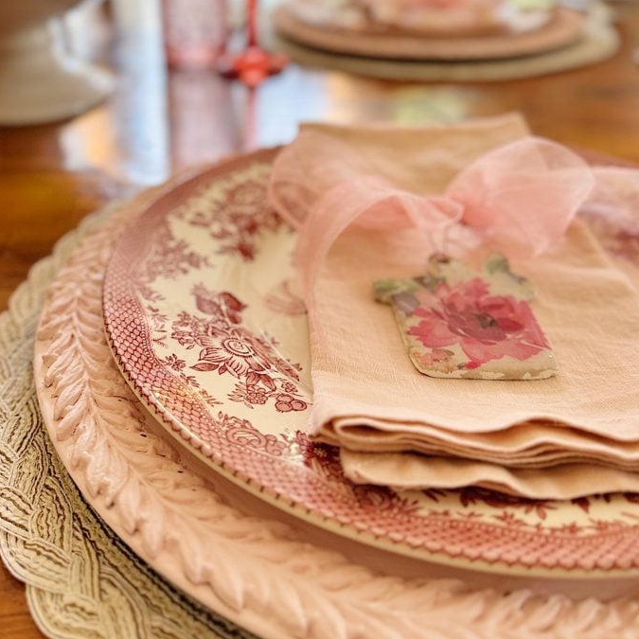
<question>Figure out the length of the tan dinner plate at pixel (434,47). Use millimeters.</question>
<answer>283 mm</answer>
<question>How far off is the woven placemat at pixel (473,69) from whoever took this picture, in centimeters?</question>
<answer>118.7 cm</answer>
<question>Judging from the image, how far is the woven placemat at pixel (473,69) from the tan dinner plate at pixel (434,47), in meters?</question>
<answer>0.043 m</answer>
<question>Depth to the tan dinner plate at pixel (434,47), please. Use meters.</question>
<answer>1.202 m</answer>
